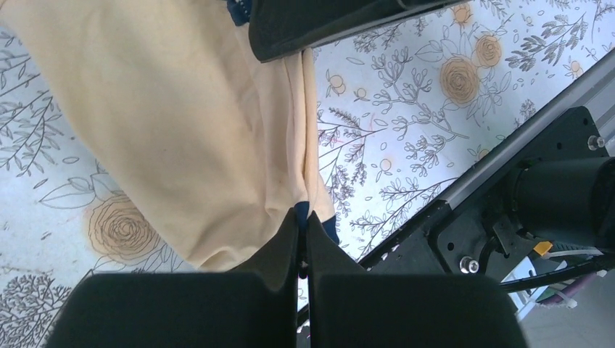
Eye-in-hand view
In this image, the depth of the spot at x=91, y=242 is roughly 17.3 centimeters.
In this image, the depth of the spot at x=20, y=178 is roughly 16.3 centimeters.
In this image, the depth of the spot at x=193, y=212 is roughly 18.2 centimeters.
In this image, the depth of the spot at x=373, y=185 is roughly 22.6 centimeters.
